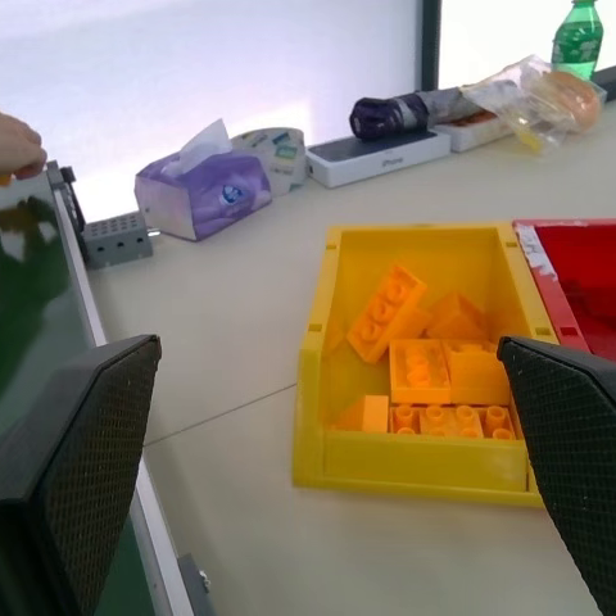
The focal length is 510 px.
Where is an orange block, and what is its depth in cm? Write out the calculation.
Position in the image: (390, 317)
Opposite edges: (362, 359), (420, 281)
Apparent size = sqrt((420 - 362)^2 + (359 - 281)^2) = 97 px
Real size: about 6.4 cm
Depth = focal length * real size / apparent size = 510 * 6.4 / 97 = 33.6 cm
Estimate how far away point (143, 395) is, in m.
0.094
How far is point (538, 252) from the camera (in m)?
0.299
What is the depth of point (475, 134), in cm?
67.5
